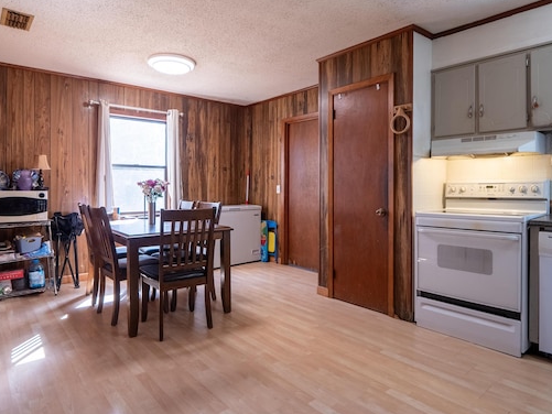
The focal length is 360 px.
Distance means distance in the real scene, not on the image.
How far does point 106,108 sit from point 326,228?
309 cm

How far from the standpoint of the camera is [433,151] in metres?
3.07

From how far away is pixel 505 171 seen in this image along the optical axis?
2923mm

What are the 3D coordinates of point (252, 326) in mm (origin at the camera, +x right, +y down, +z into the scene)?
(-183, 969, 2987)

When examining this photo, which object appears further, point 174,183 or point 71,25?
point 174,183

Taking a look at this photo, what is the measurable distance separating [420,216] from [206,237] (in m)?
1.75

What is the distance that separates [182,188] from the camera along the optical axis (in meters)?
5.32

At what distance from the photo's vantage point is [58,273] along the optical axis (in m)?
4.35

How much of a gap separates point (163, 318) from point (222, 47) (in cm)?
253

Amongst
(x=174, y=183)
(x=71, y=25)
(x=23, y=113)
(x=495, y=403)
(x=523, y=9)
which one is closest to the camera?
(x=495, y=403)

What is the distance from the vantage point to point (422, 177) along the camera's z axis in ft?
10.0

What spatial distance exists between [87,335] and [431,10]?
3.62m

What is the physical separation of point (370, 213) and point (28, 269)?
3740 mm

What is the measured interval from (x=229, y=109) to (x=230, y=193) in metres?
1.37

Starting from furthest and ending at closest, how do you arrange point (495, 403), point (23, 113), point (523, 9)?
1. point (23, 113)
2. point (523, 9)
3. point (495, 403)

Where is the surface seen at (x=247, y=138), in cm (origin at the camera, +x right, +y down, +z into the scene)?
(-46, -114, 598)

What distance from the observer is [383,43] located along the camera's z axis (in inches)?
124

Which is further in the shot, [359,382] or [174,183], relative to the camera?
[174,183]

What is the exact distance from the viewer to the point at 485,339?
254 centimetres

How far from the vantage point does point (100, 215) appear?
298cm

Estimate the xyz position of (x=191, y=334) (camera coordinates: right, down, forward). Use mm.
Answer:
(-651, 981, 2864)

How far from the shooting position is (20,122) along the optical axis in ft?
13.5

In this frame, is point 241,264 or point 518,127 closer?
point 518,127
